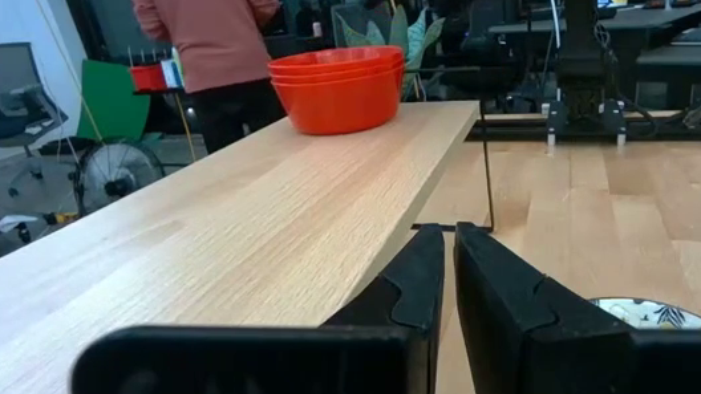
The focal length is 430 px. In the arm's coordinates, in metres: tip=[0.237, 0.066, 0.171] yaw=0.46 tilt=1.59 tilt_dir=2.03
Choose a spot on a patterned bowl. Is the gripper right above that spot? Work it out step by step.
Patterned bowl: pixel (649, 315)
Going straight down, the gripper lands at: (458, 377)
Gap right in the picture ≈ 0.131 m
Gap up in the picture ≈ 0.129 m
Picture right, in the arm's axes = (cos(yaw), sin(yaw)) = (cos(0.46), sin(0.46)) = (0.896, 0.444)
Picture up, in the arm's axes = (-sin(yaw), cos(yaw)) = (-0.444, 0.896)
Move = gap right × picture right + gap up × picture up = 0.131 × (0.896, 0.444) + 0.129 × (-0.444, 0.896) = (0.060, 0.174) m
New position = tip + move = (0.237, 0.066) + (0.060, 0.174) = (0.297, 0.240) m
Length of the move = √(0.060² + 0.174²) = 0.184 m
Lined up (within 0.02 m)? 0.184 ≥ 0.02, so no
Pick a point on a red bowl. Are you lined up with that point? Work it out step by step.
Red bowl: pixel (340, 106)
Going straight down, the gripper lands at: (458, 377)
Gap right in the picture ≈ -0.068 m
Gap up in the picture ≈ 0.255 m
Picture right, in the arm's axes = (cos(yaw), sin(yaw)) = (cos(0.46), sin(0.46)) = (0.896, 0.444)
Picture up, in the arm's axes = (-sin(yaw), cos(yaw)) = (-0.444, 0.896)
Move = gap right × picture right + gap up × picture up = -0.068 × (0.896, 0.444) + 0.255 × (-0.444, 0.896) = (-0.174, 0.198) m
New position = tip + move = (0.237, 0.066) + (-0.174, 0.198) = (0.063, 0.264) m
Length of the move = √((-0.174)² + 0.198²) = 0.264 m
Lined up (within 0.02 m)? 0.264 ≥ 0.02, so no
